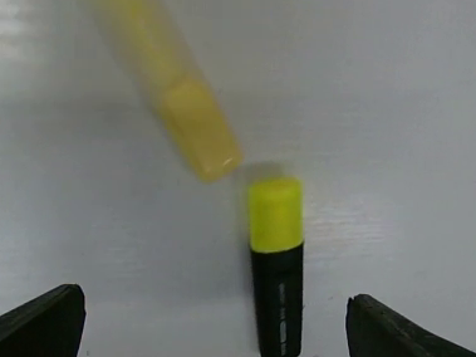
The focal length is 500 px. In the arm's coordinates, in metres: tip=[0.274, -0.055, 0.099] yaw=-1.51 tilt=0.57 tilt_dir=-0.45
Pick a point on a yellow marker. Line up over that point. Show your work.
Yellow marker: pixel (150, 44)
Where the gripper would land: (162, 207)
Offset right in the image ≈ -0.003 m
Offset up in the image ≈ 0.071 m
Image right, in the arm's axes = (cos(yaw), sin(yaw)) = (cos(-1.51), sin(-1.51)) = (0.061, -0.998)
Image up, in the arm's axes = (-sin(yaw), cos(yaw)) = (0.998, 0.061)
Move = offset right × image right + offset up × image up = -0.003 × (0.061, -0.998) + 0.071 × (0.998, 0.061) = (0.071, 0.007) m
Target = tip + move = (0.274, -0.055) + (0.071, 0.007) = (0.345, -0.048) m
Length of the move = √(0.071² + 0.007²) = 0.071 m
Already lined up (within 0.02 m)? 0.071 ≥ 0.02, so no
